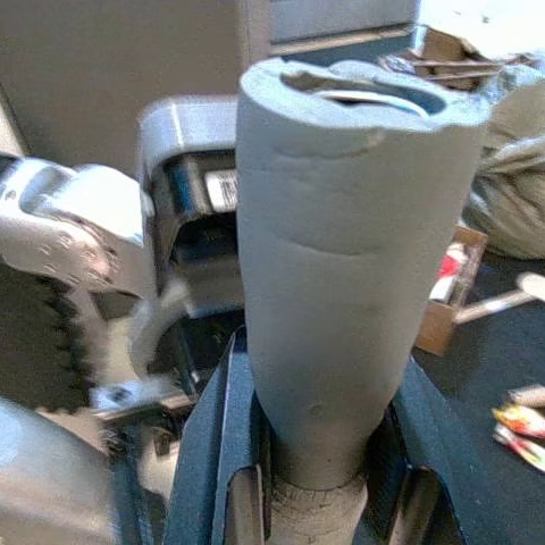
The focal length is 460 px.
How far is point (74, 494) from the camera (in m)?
0.368
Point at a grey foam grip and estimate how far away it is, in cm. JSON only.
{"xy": [354, 190], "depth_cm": 5.2}
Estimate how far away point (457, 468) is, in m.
0.067
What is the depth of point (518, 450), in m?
0.970
